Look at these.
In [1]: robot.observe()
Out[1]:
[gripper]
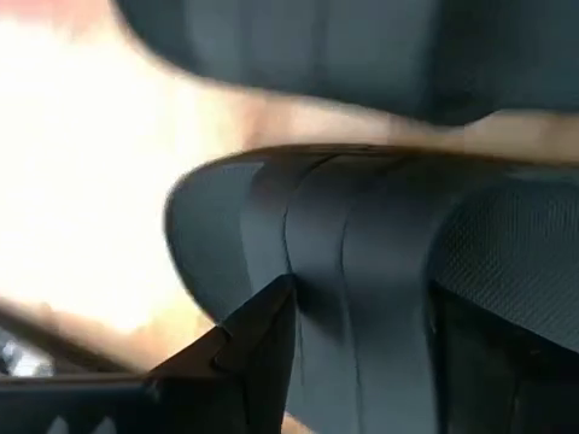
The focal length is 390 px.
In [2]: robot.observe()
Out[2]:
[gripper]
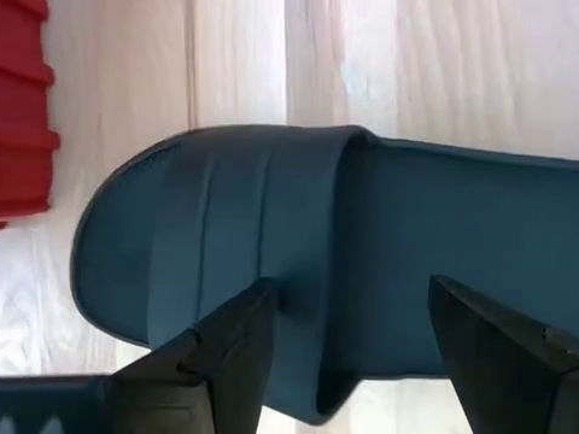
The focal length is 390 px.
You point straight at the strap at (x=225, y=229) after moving 1.5 inches left and 0.5 inches up.
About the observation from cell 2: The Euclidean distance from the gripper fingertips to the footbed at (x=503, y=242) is 2.6 inches.
